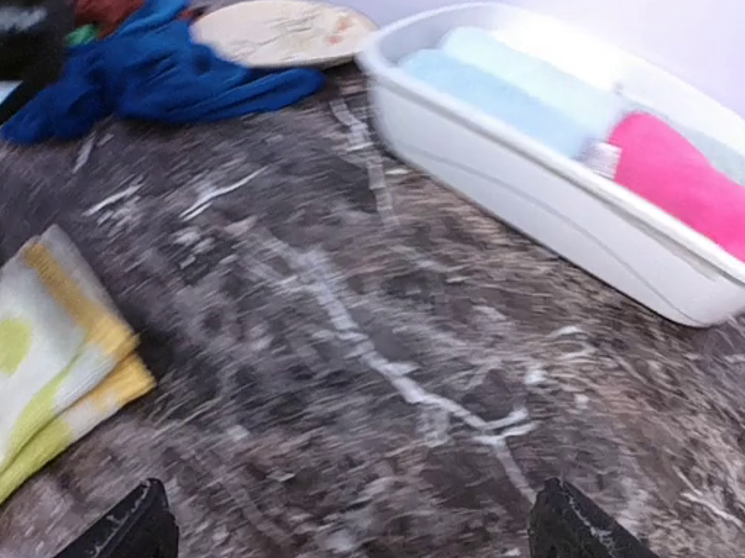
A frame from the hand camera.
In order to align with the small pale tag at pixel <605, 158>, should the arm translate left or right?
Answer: The small pale tag at pixel <605, 158>? right.
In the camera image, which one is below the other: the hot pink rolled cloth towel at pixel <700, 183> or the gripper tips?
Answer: The gripper tips appear below the hot pink rolled cloth towel at pixel <700, 183> in the camera image.
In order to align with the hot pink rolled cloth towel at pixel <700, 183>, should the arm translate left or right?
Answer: The hot pink rolled cloth towel at pixel <700, 183>? right.
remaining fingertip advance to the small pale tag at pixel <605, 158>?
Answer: 0.259 meters forward.
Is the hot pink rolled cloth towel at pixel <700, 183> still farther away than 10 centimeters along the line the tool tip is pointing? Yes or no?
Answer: yes
